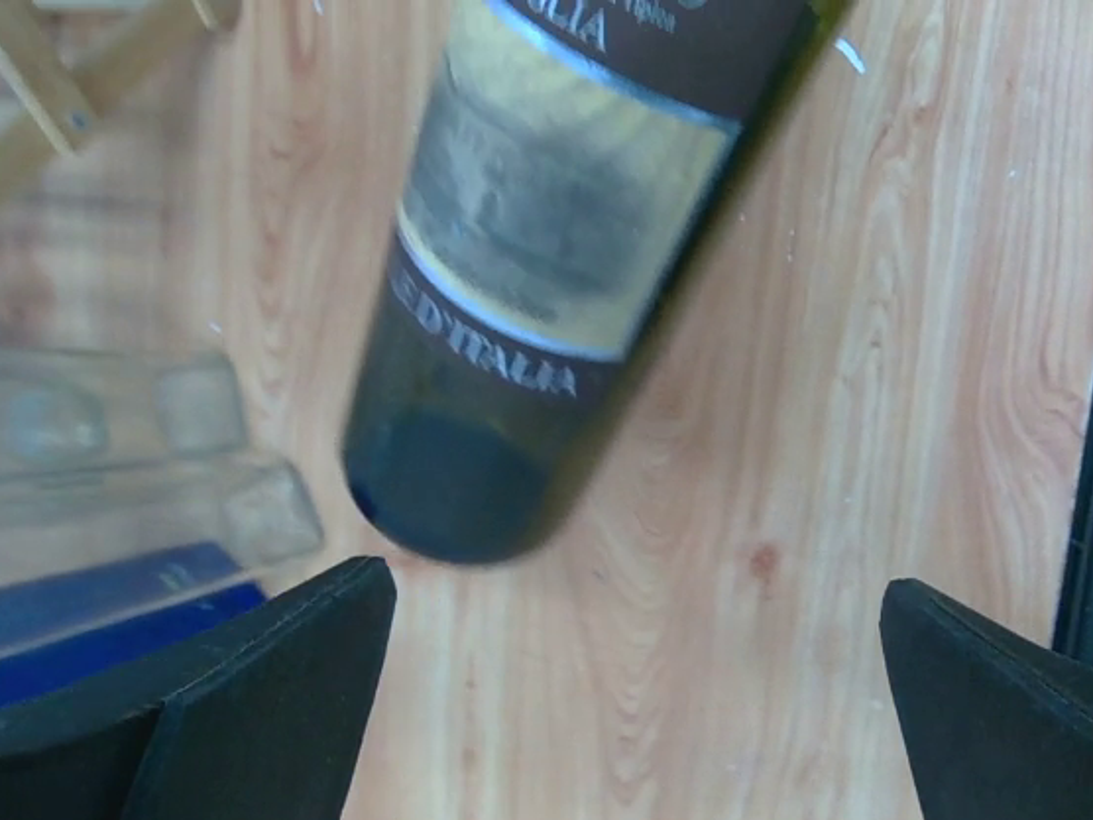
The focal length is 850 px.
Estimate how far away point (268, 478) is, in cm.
43.8
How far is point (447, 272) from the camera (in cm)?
18.6
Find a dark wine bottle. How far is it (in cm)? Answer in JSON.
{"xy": [596, 99], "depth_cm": 15.6}
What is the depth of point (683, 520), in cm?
37.2
